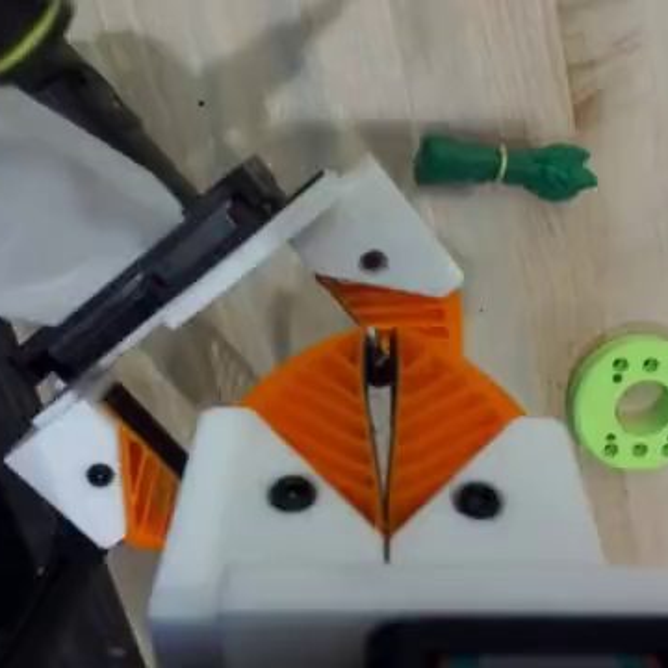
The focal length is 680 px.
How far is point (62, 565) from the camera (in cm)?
36.8
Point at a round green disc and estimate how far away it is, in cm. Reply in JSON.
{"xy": [642, 390], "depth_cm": 44.2}
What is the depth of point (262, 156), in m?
0.395
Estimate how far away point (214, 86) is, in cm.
38.4
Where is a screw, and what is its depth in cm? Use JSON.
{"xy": [292, 490], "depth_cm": 14.2}
